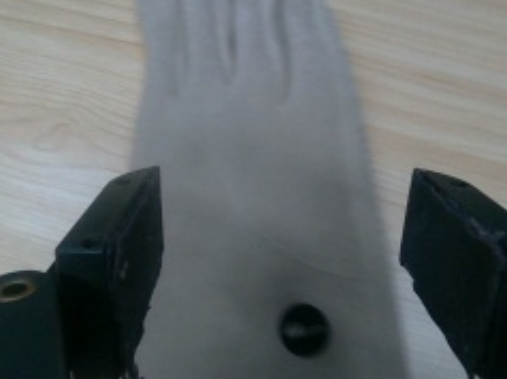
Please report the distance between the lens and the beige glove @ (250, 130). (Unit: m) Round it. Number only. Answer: 0.16
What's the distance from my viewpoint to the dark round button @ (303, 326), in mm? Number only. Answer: 129
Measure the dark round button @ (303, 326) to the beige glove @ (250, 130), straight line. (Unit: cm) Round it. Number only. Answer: 7
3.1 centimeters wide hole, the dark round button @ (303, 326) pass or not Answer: Yes
